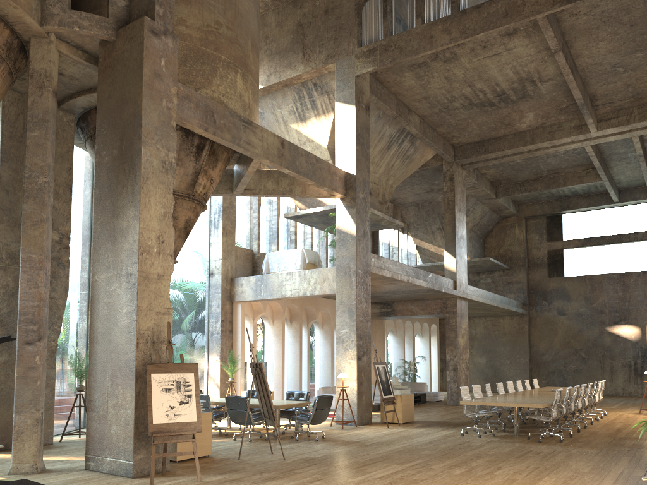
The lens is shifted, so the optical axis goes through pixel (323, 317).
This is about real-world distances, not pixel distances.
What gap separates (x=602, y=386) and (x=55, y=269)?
1444 centimetres

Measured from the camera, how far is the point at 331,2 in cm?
1466

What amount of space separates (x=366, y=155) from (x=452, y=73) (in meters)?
3.49

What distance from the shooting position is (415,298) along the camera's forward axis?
2021 centimetres

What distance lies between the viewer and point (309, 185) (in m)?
13.9

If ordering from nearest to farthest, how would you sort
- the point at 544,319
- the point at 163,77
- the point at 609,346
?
the point at 163,77
the point at 609,346
the point at 544,319

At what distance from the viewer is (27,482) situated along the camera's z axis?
1.24 metres

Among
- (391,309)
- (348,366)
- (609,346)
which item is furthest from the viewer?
(609,346)

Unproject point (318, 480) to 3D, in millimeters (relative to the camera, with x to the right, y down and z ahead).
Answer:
(-70, 2140, 7269)

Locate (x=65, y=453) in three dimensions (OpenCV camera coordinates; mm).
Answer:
(-4401, 2313, 9469)

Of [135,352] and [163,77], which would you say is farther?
[163,77]

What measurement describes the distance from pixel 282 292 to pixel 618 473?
9792 mm

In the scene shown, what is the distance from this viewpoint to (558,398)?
10897mm

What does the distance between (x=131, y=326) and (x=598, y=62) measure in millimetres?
13801

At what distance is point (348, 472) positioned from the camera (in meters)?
7.80

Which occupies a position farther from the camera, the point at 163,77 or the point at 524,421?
the point at 524,421

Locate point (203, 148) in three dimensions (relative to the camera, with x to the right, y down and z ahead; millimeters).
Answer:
(-2391, -3355, 11029)

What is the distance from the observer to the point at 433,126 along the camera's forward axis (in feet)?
60.7

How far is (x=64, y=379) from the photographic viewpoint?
41238 millimetres

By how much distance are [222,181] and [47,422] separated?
22.5 feet

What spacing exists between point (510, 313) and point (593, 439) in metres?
16.1

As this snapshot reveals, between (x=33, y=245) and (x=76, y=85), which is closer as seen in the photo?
(x=33, y=245)

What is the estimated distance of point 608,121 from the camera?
1741cm
